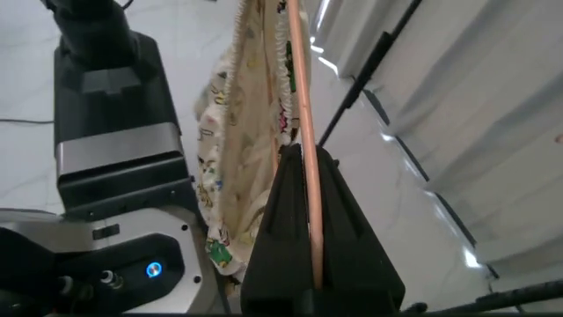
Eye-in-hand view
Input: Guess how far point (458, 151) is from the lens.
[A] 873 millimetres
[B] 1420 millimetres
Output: [B]
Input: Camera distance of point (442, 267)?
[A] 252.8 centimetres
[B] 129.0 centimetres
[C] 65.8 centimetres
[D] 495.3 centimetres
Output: [B]
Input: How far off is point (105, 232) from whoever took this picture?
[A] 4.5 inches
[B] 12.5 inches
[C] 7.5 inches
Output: [B]
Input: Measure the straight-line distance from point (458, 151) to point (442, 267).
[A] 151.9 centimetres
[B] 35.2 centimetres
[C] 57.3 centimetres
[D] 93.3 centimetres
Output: [C]
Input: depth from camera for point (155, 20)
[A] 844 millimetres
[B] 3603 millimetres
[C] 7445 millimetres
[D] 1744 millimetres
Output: [D]
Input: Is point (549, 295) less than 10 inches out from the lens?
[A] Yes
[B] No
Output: [B]
